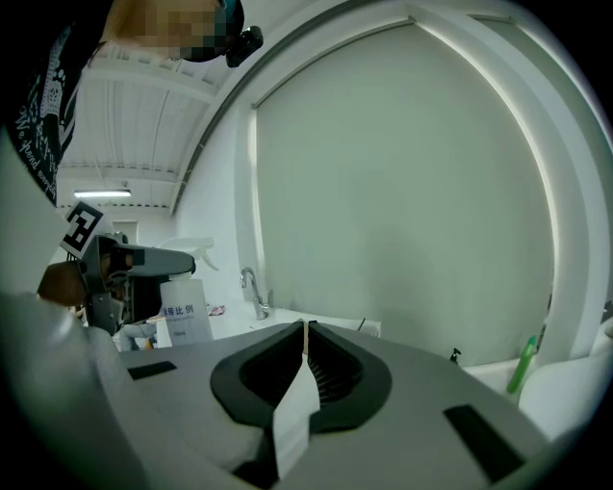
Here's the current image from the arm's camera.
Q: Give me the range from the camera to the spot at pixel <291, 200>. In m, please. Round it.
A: 0.84
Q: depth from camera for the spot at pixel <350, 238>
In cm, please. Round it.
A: 65
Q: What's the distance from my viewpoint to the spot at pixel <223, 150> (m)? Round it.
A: 1.05
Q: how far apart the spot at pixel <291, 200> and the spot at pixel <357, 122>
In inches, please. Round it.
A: 22
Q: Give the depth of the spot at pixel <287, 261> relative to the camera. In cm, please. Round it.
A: 88
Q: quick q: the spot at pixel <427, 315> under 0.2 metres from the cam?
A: no
